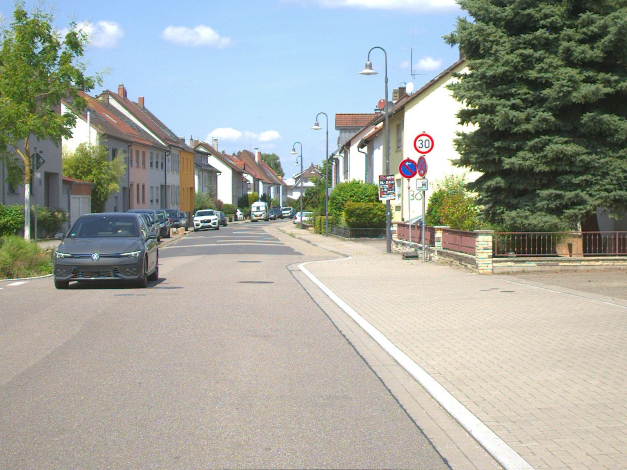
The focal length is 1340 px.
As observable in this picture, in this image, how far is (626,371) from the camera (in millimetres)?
12150

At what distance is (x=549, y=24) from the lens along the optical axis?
30803mm

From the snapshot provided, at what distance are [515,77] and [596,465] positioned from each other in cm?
2424

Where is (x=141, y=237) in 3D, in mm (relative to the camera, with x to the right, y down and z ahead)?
(-3452, 55, 26888)

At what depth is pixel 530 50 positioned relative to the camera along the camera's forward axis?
1215 inches

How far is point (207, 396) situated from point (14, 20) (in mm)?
26463

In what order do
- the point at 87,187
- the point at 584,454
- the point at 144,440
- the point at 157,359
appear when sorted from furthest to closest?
the point at 87,187, the point at 157,359, the point at 144,440, the point at 584,454

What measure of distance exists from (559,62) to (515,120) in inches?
63.7

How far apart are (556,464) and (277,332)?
9.21 m

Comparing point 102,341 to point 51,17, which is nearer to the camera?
point 102,341

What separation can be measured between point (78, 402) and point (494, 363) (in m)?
4.36

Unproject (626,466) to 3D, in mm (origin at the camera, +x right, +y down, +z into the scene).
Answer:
(1850, 1358, 7938)

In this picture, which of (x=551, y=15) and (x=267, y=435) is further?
(x=551, y=15)

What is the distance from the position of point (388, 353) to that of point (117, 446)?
20.6ft

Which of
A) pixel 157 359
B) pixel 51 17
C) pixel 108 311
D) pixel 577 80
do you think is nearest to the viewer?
pixel 157 359

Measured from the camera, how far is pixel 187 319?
61.7ft

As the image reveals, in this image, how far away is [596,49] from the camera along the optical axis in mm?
30339

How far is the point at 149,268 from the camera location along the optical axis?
26.0 metres

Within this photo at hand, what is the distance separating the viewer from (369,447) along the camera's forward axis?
346 inches

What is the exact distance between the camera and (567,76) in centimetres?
3032

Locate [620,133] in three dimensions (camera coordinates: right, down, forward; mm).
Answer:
(7012, -2309, 30652)

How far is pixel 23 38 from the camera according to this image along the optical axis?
35904 millimetres

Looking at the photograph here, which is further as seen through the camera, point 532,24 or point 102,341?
point 532,24
